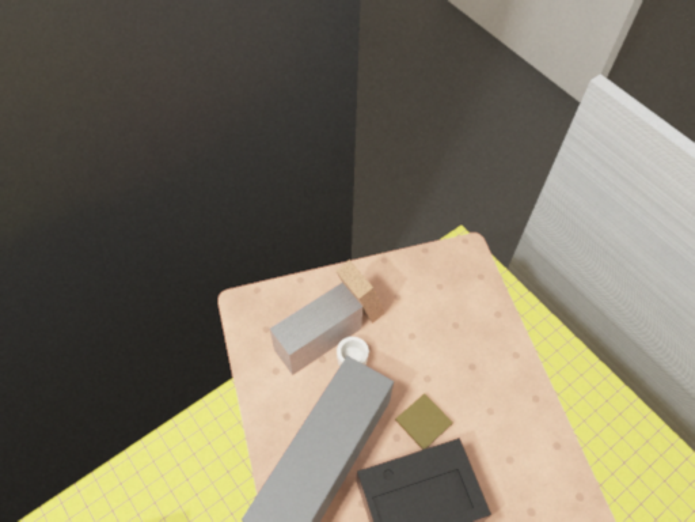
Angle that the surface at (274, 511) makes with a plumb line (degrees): 90
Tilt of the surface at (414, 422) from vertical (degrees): 90
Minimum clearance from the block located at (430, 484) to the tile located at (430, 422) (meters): 0.007
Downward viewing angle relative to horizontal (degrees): 58
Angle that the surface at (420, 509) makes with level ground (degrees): 0
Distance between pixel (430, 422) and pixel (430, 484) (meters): 0.085
